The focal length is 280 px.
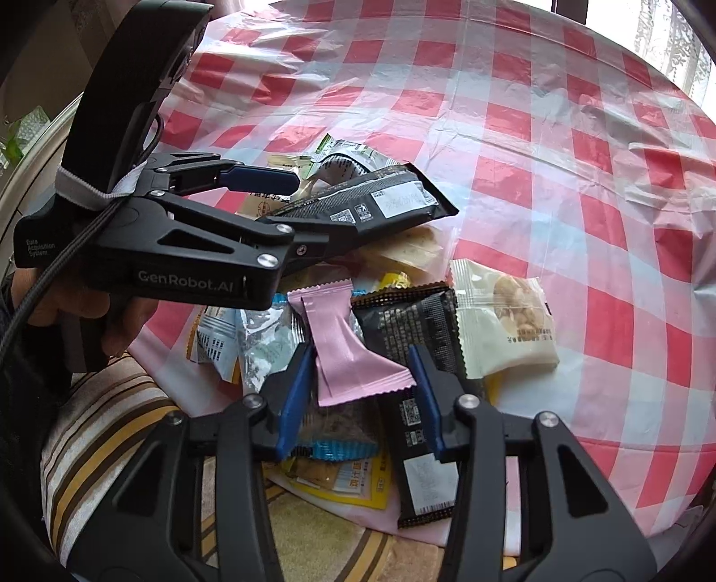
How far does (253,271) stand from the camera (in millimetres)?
85

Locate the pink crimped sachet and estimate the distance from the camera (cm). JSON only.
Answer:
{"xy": [349, 349], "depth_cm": 10.7}

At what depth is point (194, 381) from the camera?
6.34 inches

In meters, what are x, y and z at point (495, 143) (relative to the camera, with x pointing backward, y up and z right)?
(-0.239, 0.142, 0.139)

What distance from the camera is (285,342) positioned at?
0.131 m

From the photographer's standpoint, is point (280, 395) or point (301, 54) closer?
point (280, 395)

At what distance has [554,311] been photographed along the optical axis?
0.507 feet

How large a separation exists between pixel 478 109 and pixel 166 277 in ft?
1.121

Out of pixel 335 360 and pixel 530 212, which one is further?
pixel 530 212

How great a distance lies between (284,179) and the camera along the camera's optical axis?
18.5cm

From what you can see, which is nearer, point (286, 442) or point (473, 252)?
point (286, 442)

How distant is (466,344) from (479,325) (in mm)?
12

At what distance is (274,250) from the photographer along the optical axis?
0.319ft

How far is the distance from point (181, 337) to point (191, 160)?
131mm

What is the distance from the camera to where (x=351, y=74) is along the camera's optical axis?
32.8 cm

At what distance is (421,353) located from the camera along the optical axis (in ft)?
0.344

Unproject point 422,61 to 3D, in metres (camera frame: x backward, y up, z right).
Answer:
(-0.294, 0.309, 0.085)

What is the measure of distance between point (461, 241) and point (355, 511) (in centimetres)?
18.8
